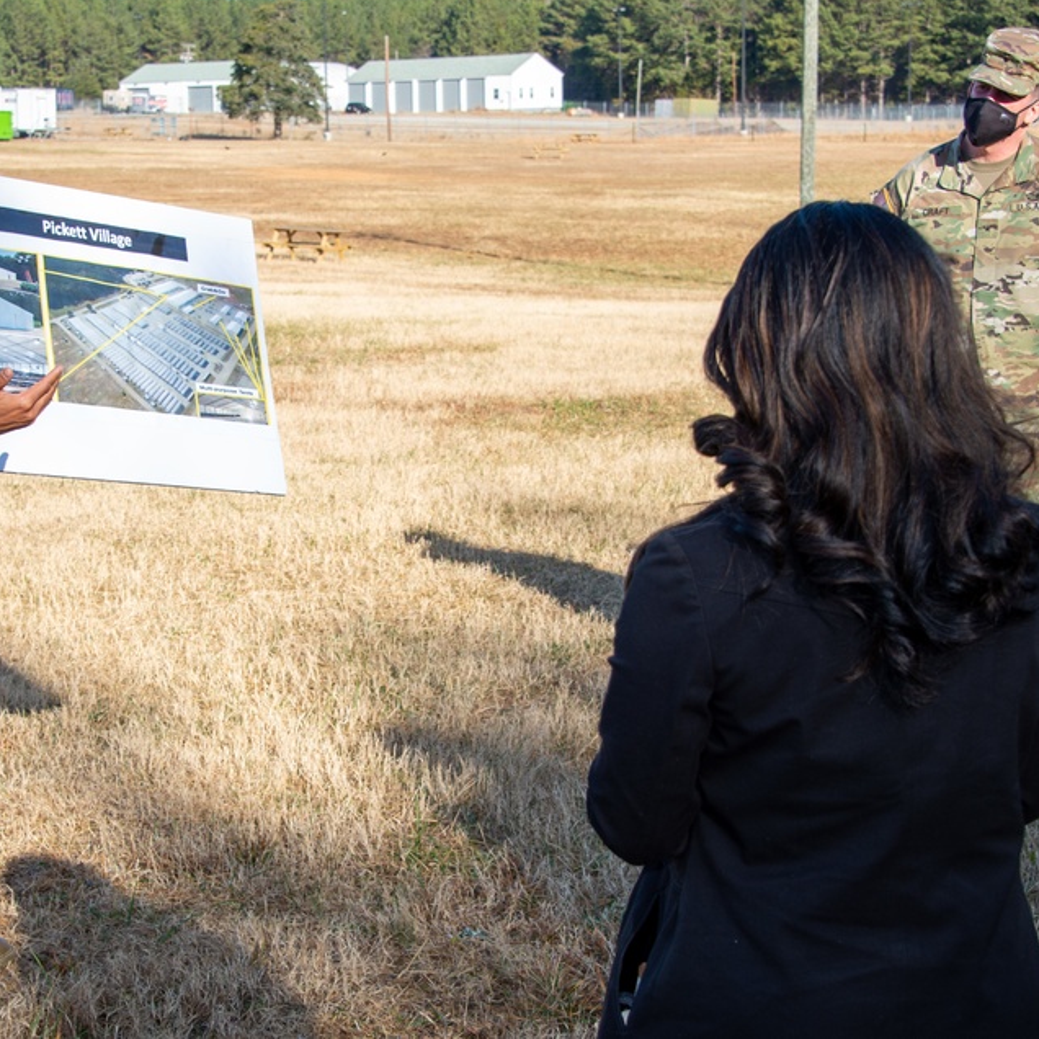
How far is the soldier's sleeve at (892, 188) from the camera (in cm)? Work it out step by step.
Edge pixels: (903, 168), (884, 209)
True size ≈ 16.1 cm
Apparent size = √((903 - 884)² + (209 - 168)²) = 45 px
Focal length ≈ 1580 px
Distance = focal length × true size / apparent size = 1580 × 16.1 / 45 = 565.3 cm
